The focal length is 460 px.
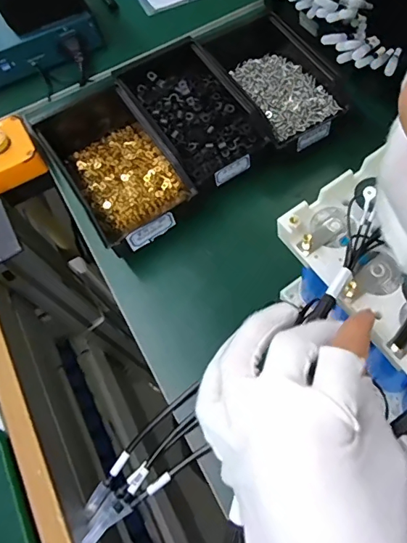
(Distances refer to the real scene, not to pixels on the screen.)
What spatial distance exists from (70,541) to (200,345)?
175 mm

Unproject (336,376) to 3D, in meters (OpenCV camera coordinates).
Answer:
(0.062, 0.046, 0.216)

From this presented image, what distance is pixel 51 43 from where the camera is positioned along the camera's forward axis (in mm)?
595

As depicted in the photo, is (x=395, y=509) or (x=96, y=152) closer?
(x=395, y=509)

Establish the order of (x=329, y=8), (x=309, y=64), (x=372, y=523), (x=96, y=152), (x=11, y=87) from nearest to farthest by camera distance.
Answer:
1. (x=372, y=523)
2. (x=329, y=8)
3. (x=309, y=64)
4. (x=96, y=152)
5. (x=11, y=87)

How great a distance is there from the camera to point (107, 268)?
0.481m

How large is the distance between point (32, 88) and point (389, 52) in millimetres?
465

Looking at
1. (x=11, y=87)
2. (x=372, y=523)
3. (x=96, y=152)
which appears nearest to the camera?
(x=372, y=523)

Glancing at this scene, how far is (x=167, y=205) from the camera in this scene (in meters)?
0.498

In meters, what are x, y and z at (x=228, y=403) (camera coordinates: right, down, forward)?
(0.014, 0.063, 0.240)

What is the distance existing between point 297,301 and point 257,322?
186 mm

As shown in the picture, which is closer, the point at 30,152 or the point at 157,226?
the point at 157,226

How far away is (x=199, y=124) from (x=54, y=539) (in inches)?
14.90

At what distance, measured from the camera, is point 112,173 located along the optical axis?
1.703 feet

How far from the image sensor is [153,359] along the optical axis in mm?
450

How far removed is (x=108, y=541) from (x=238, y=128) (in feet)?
1.284

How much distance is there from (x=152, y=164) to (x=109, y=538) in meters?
0.346

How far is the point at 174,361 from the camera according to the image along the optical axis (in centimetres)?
45.5

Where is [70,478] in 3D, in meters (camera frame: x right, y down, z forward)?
(-0.106, 0.164, 0.427)

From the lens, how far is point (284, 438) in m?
0.212

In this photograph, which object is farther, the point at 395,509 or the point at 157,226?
the point at 157,226

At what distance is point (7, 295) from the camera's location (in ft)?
1.649

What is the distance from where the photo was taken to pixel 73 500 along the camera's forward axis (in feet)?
1.368
